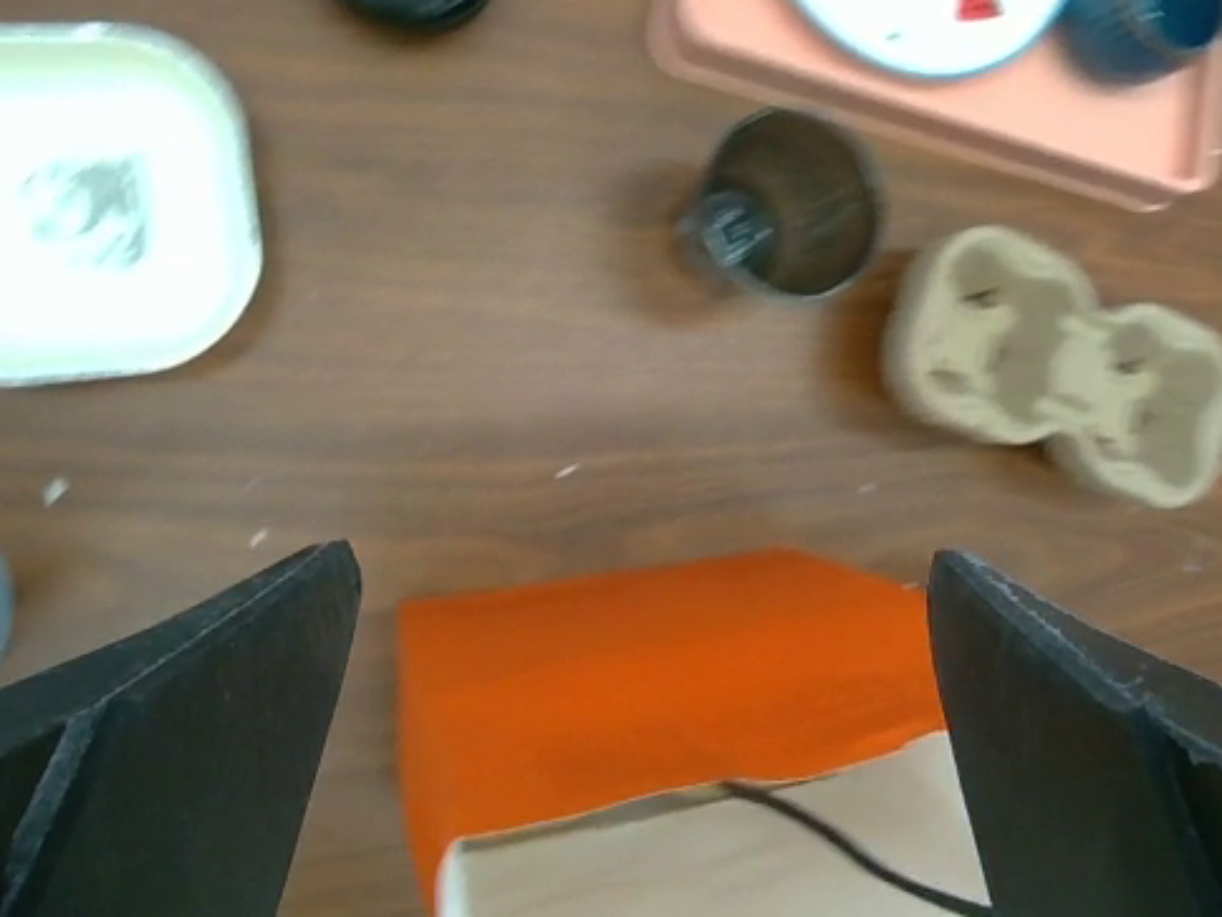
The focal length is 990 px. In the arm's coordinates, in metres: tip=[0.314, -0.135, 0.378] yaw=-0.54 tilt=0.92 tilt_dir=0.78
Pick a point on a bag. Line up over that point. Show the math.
Bag: pixel (652, 675)
Going straight down, the gripper lands at: (443, 477)
Error right in the image ≈ 0.057 m
Error up in the image ≈ -0.062 m
Image right, in the arm's axes = (cos(yaw), sin(yaw)) = (cos(-0.54), sin(-0.54)) = (0.858, -0.514)
Image up, in the arm's axes = (-sin(yaw), cos(yaw)) = (0.514, 0.858)
Move = error right · image right + error up · image up = 0.057 · (0.858, -0.514) + (-0.062) · (0.514, 0.858) = (0.017, -0.082) m
New position = tip + move = (0.314, -0.135) + (0.017, -0.082) = (0.331, -0.217) m
Length of the move = √(0.017² + (-0.082)²) = 0.084 m
Lined up before moving (within 0.02 m)? 0.084 ≥ 0.02, so no
